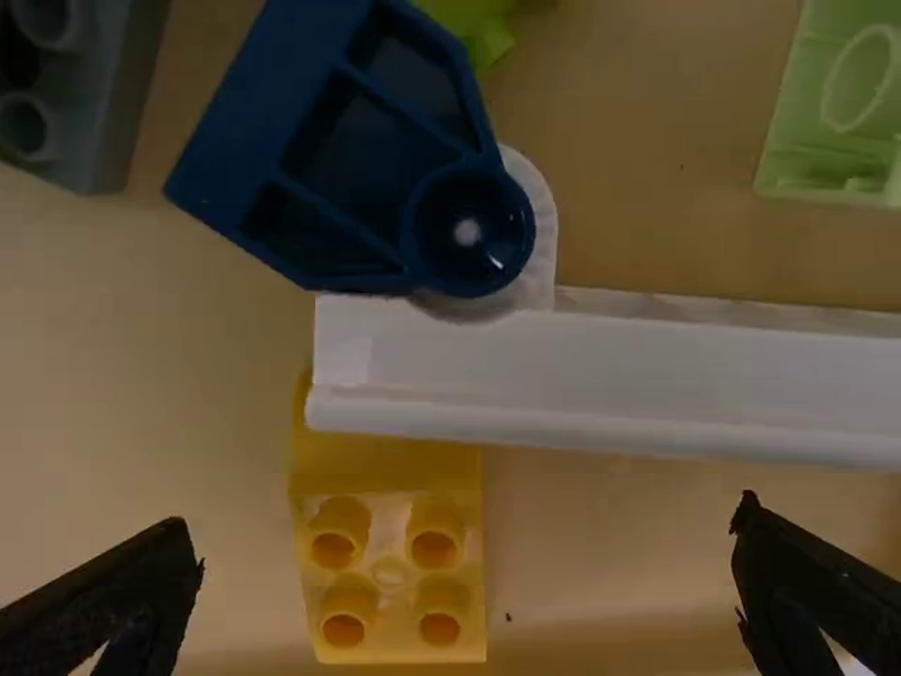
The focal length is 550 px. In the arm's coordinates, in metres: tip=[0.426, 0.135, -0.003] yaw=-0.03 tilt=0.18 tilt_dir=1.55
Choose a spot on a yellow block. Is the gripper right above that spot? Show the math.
Yellow block: pixel (392, 571)
Going straight down, the gripper lands at: (465, 542)
Error right in the picture ≈ -0.013 m
Error up in the picture ≈ -0.005 m
Picture right, in the arm's axes = (cos(yaw), sin(yaw)) = (cos(-0.03), sin(-0.03)) = (1.000, -0.030)
Picture up, in the arm's axes = (-sin(yaw), cos(yaw)) = (0.030, 1.000)
Move = error right × picture right + error up × picture up = -0.013 × (1.000, -0.030) + (-0.005) × (0.030, 1.000) = (-0.013, -0.005) m
Goal = tip + move = (0.426, 0.135) + (-0.013, -0.005) = (0.413, 0.130) m
Distance to move = √((-0.013)² + (-0.005)²) = 0.014 m
Lined up (within 0.02 m)? 0.014 < 0.02, so yes
